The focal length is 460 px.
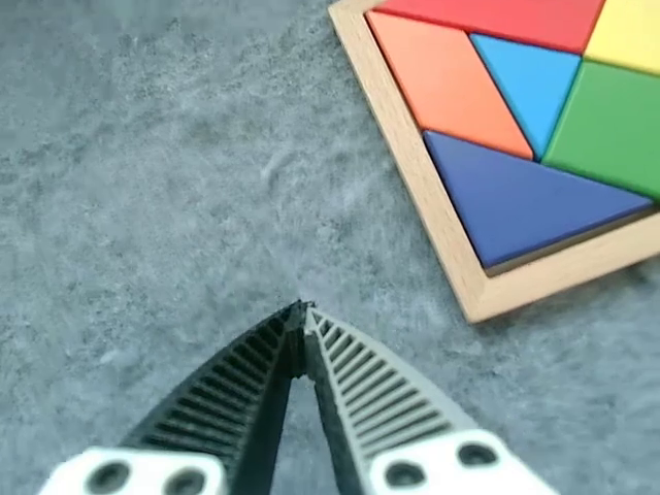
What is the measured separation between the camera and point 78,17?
7.98 inches

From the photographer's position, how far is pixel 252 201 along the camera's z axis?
0.164 m

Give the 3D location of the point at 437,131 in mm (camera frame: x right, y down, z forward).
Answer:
(34, -36, 145)

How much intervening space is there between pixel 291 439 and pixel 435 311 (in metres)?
0.059

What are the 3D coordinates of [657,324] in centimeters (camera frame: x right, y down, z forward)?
(9.0, 2.1, 12.8)

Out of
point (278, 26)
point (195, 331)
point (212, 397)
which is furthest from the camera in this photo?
point (278, 26)

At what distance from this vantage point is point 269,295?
0.510 ft

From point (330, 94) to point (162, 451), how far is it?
0.422ft

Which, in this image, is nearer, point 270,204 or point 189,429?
point 189,429

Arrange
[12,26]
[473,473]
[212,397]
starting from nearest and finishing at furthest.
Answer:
[473,473] < [212,397] < [12,26]

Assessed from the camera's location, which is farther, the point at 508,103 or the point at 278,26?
the point at 278,26

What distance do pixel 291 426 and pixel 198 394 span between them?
5.9 cm

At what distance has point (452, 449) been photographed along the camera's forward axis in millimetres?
75

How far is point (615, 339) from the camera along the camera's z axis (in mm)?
130

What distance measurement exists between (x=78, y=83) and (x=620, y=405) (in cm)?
22.5

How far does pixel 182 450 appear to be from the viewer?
7.9cm

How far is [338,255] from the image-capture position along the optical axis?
0.153 m

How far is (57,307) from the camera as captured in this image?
172 millimetres

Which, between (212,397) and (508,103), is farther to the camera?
(508,103)

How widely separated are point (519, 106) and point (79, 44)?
7.05 inches

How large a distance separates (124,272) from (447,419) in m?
0.130

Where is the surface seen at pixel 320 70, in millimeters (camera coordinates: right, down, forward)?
(-4, -65, 170)

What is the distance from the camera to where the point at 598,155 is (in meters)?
0.131
